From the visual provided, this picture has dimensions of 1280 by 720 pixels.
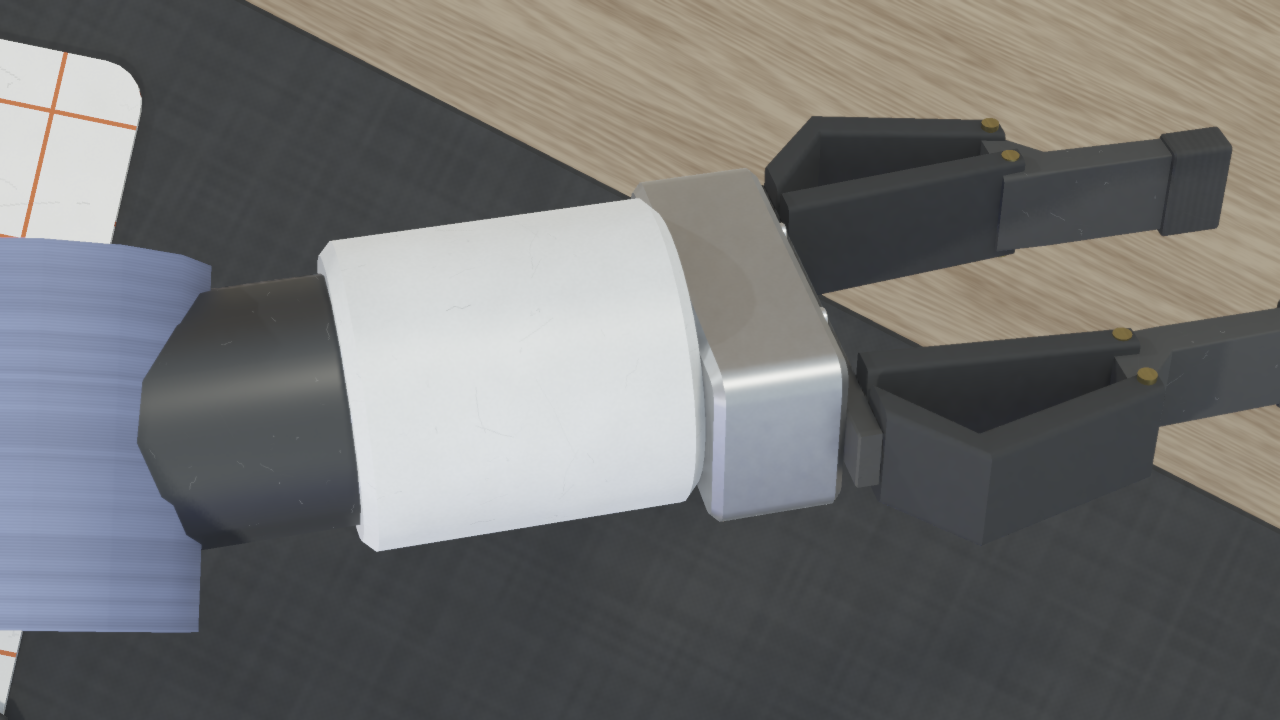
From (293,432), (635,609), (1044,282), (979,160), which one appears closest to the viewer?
(293,432)

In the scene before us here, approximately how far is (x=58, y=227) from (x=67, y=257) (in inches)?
10.87

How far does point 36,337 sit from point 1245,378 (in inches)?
10.90

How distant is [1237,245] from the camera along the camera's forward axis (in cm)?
163.5

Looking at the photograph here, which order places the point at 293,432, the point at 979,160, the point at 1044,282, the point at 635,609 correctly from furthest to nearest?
the point at 1044,282 > the point at 635,609 > the point at 979,160 > the point at 293,432

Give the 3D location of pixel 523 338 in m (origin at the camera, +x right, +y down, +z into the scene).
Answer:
(-0.026, -0.005, 0.545)

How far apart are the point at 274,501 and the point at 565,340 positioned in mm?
74

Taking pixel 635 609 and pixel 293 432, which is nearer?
pixel 293 432

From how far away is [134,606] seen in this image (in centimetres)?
53.2

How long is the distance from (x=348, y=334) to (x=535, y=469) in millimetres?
52

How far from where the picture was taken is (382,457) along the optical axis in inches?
21.29

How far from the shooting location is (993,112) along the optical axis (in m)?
1.639

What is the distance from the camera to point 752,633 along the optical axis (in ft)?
2.599

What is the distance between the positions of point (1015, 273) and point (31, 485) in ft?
3.846

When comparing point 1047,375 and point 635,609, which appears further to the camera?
point 635,609

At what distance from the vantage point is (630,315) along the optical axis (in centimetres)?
55.0

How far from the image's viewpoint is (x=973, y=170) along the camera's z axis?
0.619 metres

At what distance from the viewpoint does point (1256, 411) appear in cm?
162.4

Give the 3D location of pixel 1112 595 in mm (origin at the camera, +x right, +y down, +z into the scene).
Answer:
(153, 76, 797)

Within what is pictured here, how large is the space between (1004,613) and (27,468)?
1.225 ft

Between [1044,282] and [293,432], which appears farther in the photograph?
[1044,282]

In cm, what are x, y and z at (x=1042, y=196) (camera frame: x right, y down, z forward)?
(10.2, -4.2, 62.7)

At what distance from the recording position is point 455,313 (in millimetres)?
545
